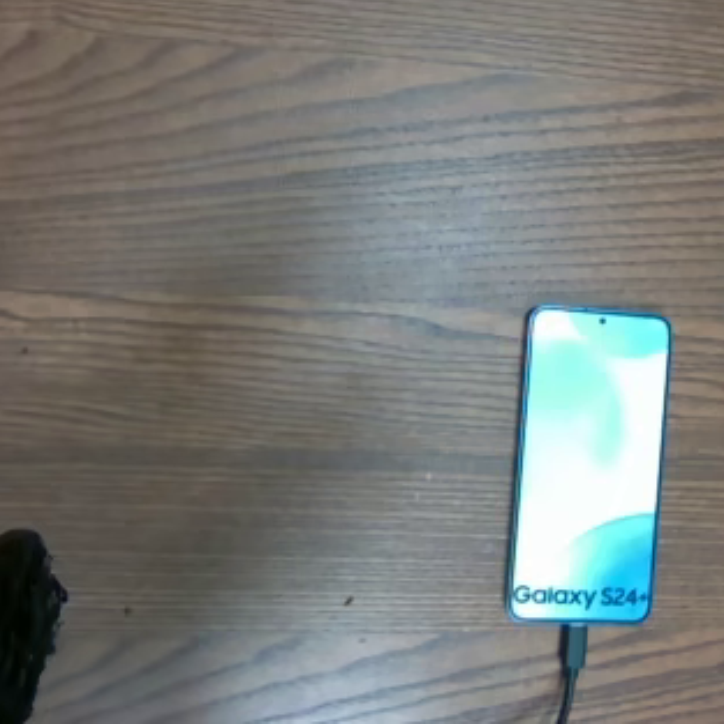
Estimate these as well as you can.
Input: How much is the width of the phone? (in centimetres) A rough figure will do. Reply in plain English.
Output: The phone measures 7cm across.
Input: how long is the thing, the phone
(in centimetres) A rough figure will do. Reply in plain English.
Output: In the real world, the longest dimension of the phone is about 16cm.
